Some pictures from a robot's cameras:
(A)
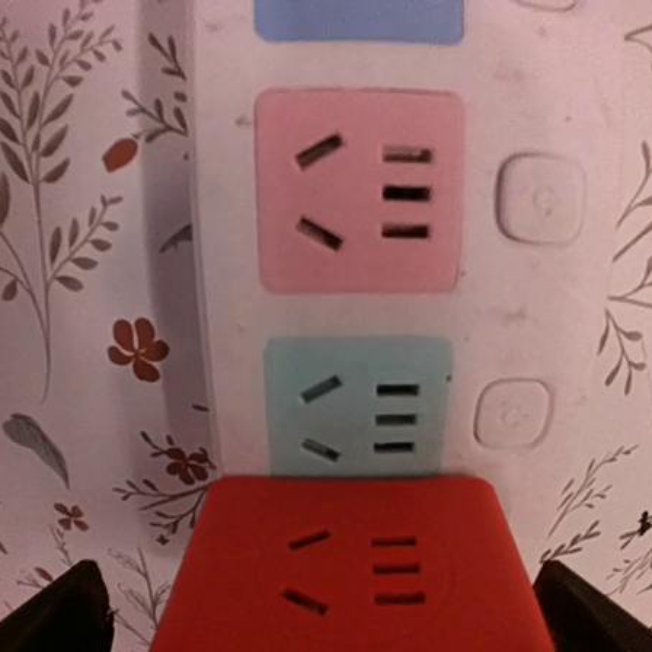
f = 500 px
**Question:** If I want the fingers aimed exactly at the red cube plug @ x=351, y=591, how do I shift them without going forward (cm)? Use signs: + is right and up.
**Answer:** [+0.5, +2.3]

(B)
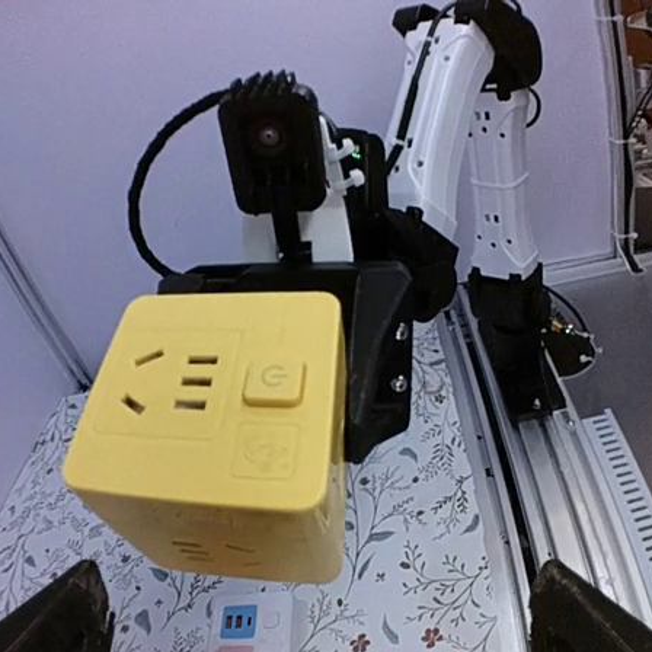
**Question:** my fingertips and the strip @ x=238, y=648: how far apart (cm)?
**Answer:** 36.1

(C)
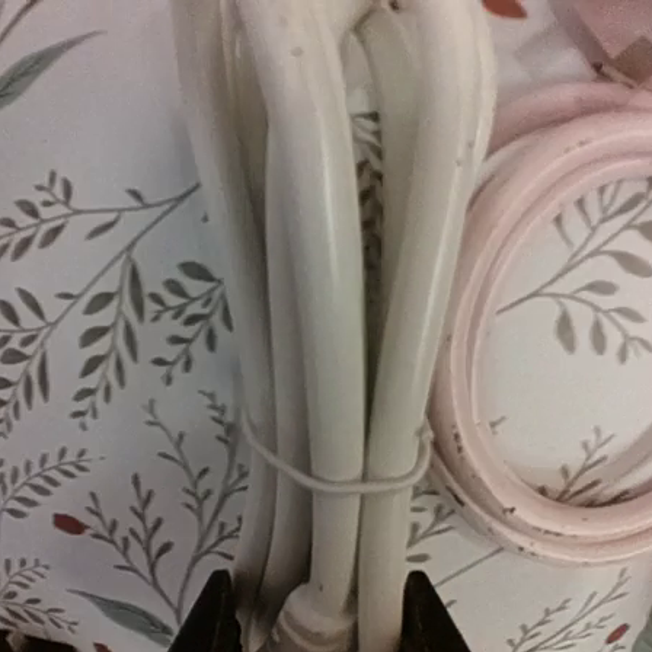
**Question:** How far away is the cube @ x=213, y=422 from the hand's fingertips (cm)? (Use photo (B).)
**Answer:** 4.3

